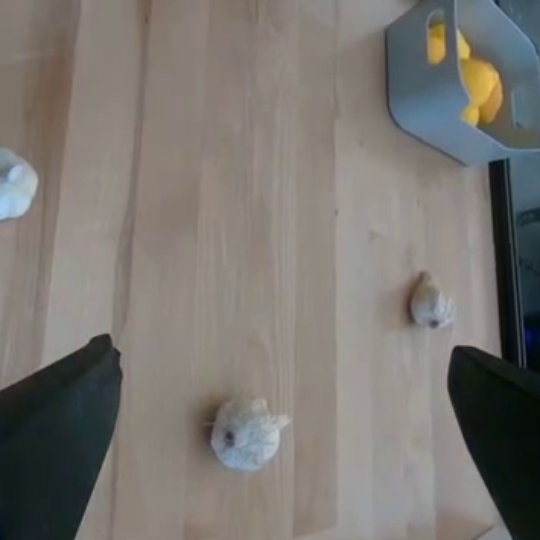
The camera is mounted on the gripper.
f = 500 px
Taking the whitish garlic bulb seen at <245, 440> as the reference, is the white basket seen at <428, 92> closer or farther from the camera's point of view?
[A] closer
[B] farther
[B] farther
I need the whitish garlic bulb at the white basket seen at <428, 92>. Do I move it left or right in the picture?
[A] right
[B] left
[A] right
